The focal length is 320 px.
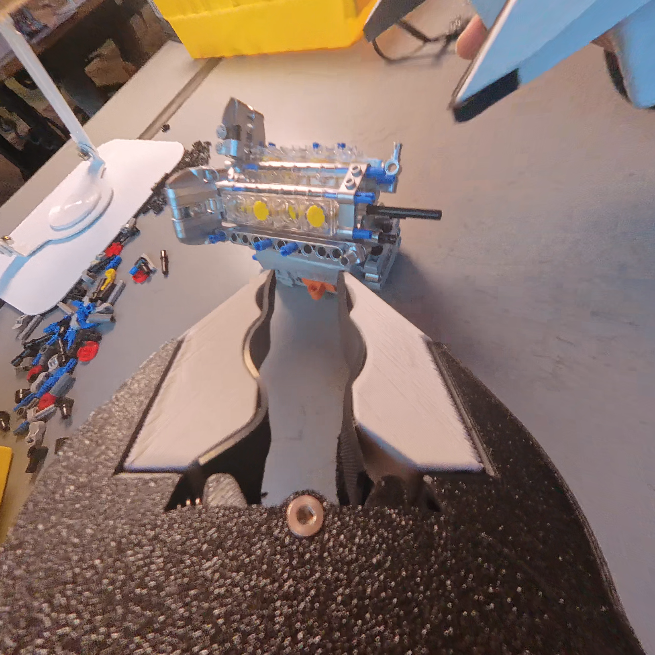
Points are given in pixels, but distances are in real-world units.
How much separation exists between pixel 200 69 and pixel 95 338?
1.351ft

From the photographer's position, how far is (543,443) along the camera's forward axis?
0.479ft

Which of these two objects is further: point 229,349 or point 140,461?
point 229,349

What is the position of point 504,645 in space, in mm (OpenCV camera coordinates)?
(21, 39, 43)

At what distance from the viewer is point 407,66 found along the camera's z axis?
11.59 inches

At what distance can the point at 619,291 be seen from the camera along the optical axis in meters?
0.165

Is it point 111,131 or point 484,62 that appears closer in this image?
point 484,62

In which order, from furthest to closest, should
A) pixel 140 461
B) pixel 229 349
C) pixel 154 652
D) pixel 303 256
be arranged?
pixel 303 256
pixel 229 349
pixel 140 461
pixel 154 652

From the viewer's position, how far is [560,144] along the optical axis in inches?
8.32

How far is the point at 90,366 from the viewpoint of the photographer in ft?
0.750

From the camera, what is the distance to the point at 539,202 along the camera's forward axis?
0.647 ft

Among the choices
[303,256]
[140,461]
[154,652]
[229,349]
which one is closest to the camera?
[154,652]

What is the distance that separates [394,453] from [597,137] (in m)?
0.254

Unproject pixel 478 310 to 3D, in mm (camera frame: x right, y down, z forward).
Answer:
(79, -10, 178)

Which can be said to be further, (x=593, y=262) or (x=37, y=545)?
(x=593, y=262)

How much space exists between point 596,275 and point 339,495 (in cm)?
16.8

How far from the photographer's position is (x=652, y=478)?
133mm

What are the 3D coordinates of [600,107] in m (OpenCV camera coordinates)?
(0.179, -0.147, 0.216)

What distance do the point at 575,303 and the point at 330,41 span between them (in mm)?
363

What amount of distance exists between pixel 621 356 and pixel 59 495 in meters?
0.203

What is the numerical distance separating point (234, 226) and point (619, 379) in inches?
7.68

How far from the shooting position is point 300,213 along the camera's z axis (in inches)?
5.92

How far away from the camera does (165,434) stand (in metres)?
0.068
